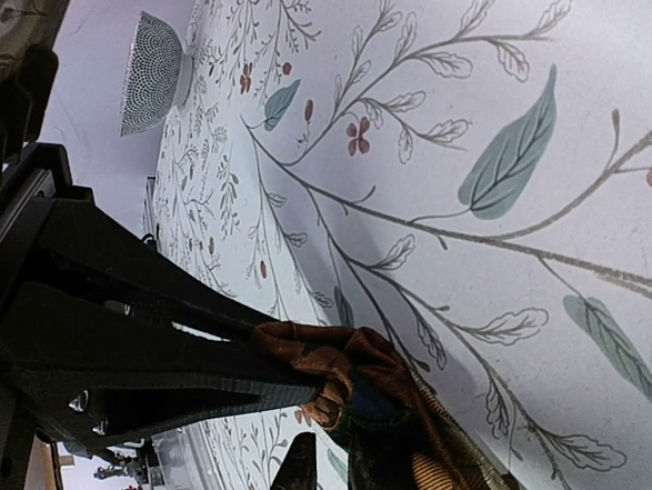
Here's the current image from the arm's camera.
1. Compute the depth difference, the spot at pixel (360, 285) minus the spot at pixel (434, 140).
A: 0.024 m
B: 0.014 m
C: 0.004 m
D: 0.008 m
A
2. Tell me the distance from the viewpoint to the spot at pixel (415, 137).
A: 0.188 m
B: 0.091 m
B
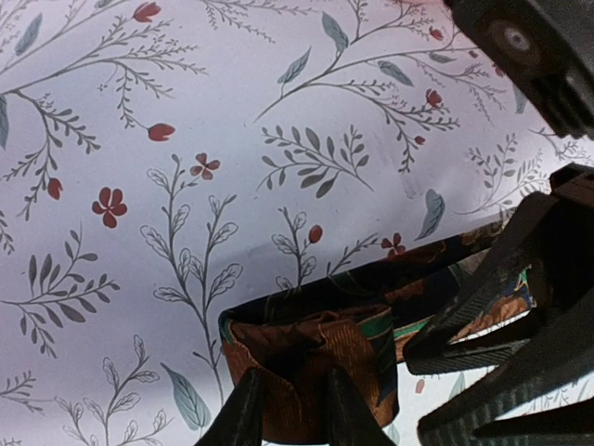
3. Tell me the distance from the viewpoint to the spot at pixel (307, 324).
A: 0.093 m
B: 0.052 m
A
